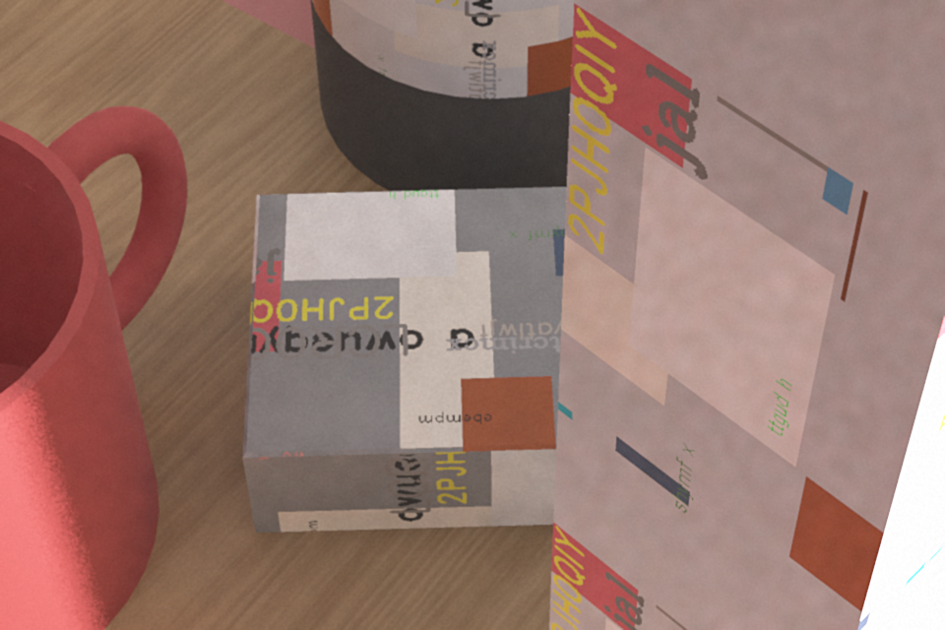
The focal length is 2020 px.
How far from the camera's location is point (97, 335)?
0.372m

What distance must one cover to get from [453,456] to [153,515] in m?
0.068

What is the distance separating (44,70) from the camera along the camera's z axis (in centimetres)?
52.2

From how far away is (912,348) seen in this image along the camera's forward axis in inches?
8.46

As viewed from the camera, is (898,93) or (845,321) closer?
(898,93)

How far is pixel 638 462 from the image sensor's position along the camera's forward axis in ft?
0.900

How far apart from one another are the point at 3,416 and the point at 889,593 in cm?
16.4

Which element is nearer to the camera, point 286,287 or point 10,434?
point 10,434

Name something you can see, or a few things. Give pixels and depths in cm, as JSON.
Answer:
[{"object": "box", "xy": [405, 359], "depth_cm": 42.5}]

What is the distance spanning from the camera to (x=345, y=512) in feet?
1.401

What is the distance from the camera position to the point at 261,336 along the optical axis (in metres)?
0.429

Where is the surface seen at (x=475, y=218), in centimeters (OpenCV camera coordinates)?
(0.1, -2.2, 44.9)

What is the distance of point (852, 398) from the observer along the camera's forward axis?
0.228 meters

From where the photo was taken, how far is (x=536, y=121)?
0.466m

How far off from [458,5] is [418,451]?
9.8 centimetres

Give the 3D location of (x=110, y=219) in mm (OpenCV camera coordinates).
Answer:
(-88, -23, 490)

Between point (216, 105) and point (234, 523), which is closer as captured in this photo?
point (234, 523)

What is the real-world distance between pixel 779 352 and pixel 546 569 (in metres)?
0.200
